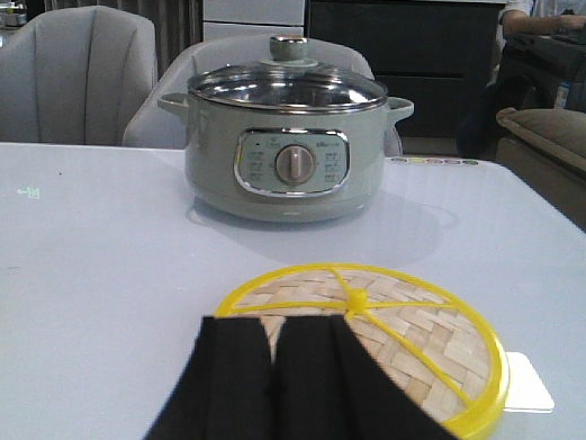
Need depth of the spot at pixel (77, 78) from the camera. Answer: 147.0 centimetres
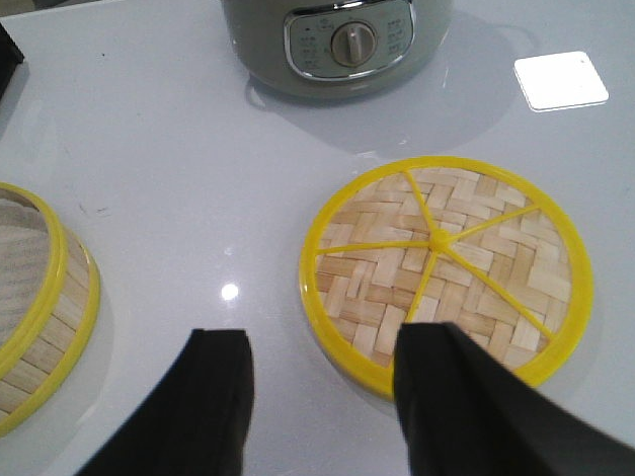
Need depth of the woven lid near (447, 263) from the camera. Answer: 37.1 centimetres
